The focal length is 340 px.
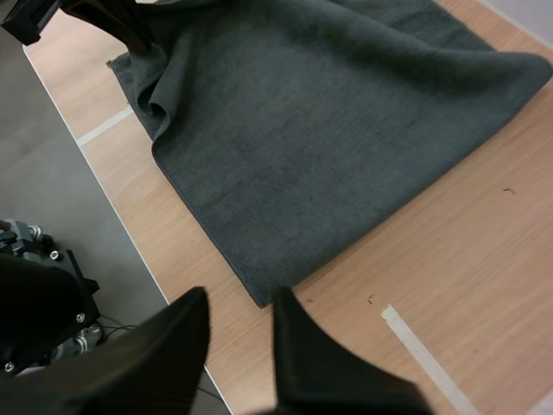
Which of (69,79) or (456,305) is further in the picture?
(69,79)

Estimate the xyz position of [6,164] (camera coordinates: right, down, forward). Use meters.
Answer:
(-1.035, -0.173, 1.252)

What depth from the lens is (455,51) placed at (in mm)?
330

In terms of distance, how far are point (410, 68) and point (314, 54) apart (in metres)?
0.104

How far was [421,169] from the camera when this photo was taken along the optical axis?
0.316 m

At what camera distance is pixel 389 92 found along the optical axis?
0.346 m

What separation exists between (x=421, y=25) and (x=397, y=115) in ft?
0.411

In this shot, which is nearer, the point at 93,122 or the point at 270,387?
the point at 270,387

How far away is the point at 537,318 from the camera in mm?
261

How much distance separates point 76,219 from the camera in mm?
1126

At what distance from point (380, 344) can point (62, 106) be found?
1.401ft

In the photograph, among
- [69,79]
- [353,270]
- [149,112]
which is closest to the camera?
[353,270]

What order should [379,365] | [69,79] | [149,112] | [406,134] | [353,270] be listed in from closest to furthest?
[379,365] < [353,270] < [406,134] < [149,112] < [69,79]

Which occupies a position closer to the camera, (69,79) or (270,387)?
(270,387)

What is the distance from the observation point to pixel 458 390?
0.250 m

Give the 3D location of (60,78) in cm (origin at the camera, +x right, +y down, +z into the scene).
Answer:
(-27.1, -16.3, 40.8)

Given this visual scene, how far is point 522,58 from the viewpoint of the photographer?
314 millimetres

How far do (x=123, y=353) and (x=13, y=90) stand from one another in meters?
1.787

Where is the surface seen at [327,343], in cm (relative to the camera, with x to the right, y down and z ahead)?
(1.1, 3.0, 7.5)

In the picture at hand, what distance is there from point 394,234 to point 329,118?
13.5 centimetres

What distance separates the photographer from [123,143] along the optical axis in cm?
36.3

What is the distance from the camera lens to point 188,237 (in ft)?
1.037

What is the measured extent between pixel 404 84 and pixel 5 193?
1424 mm
